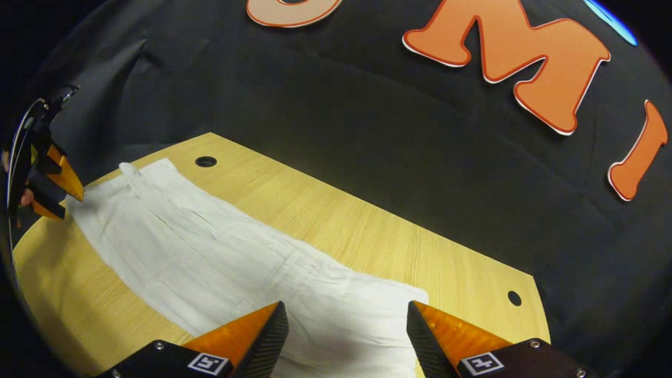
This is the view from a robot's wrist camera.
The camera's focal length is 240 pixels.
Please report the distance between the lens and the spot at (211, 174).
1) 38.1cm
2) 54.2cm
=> 1) 38.1cm
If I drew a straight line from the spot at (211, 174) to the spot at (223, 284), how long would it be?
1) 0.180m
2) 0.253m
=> 2) 0.253m
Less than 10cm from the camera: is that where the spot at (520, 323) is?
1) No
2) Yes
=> 1) No
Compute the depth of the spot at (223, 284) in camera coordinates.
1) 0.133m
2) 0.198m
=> 2) 0.198m
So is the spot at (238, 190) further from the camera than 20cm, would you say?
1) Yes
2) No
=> 1) Yes
